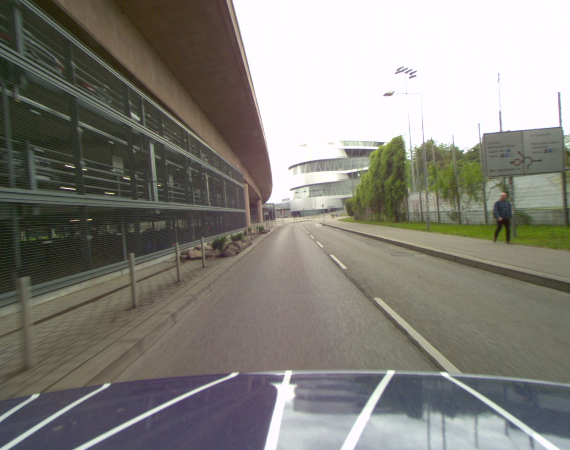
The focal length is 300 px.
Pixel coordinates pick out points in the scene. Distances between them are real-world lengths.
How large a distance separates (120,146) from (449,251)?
11055mm

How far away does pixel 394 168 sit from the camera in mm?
27623

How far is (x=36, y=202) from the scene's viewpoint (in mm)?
5953

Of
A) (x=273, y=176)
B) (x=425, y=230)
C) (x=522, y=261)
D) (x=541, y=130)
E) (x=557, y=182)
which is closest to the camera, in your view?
(x=522, y=261)

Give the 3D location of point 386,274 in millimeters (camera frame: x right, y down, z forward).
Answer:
(2676, 1300, 7958)

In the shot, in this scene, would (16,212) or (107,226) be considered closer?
(16,212)

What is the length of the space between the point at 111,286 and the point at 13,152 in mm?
3837

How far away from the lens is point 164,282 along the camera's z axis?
780 cm

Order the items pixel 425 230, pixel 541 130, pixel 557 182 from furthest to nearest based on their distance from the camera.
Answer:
pixel 425 230
pixel 557 182
pixel 541 130

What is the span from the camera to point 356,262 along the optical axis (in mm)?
10024

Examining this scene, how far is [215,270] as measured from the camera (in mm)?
9153

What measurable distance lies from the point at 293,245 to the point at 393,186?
15299 mm

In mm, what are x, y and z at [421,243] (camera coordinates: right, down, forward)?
(5808, 766, 12775)

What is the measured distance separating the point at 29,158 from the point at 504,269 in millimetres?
10410

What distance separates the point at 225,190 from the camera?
74.9ft

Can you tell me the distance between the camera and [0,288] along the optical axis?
5238mm

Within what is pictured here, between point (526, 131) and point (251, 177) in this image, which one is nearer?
point (526, 131)

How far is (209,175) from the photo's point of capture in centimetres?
1862

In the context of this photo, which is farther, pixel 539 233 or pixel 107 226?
pixel 539 233

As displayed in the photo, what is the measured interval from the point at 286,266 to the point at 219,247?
10.3ft

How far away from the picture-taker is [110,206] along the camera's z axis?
832 cm

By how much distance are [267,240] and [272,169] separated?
3693cm

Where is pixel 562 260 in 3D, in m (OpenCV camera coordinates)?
(7.01, 0.90, 7.58)
